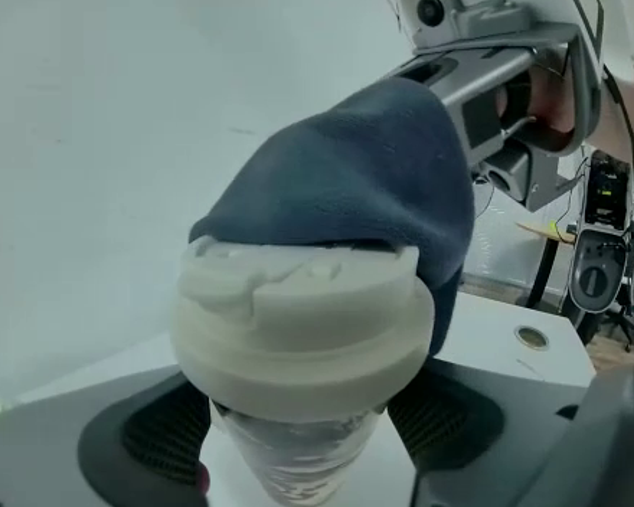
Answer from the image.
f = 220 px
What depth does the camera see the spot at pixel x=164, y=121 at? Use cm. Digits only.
24.9

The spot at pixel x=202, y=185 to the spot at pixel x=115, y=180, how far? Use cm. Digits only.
13.6

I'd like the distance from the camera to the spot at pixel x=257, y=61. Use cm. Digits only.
34.7

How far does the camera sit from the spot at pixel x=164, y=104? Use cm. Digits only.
24.1

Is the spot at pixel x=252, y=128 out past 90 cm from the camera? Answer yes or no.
no

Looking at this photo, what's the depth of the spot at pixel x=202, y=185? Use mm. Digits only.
324

